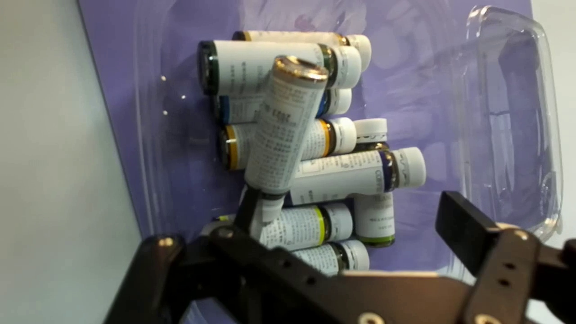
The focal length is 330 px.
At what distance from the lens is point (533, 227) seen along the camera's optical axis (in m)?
0.280

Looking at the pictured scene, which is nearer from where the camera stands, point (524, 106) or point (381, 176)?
point (381, 176)

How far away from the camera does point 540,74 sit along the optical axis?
27.8 centimetres

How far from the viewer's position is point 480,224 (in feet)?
0.416

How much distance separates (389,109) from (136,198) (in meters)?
0.164

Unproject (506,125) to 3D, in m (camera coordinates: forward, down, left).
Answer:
(0.265, -0.030, -0.174)

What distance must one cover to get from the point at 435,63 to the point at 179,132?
182mm

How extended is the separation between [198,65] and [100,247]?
0.340 ft

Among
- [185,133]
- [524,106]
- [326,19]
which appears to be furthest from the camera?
[524,106]

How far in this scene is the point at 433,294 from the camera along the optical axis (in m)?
0.089

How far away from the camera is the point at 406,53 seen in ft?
0.742

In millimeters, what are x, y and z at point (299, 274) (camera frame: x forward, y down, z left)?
(87, 29, -3)

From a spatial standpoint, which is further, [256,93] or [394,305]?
[256,93]

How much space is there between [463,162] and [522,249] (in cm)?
15.6

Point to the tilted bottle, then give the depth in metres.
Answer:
(283,131), 0.136 metres

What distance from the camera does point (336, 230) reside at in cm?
17.8

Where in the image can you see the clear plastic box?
[144, 148]

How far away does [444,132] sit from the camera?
0.789 ft

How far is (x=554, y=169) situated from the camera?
28.8 cm
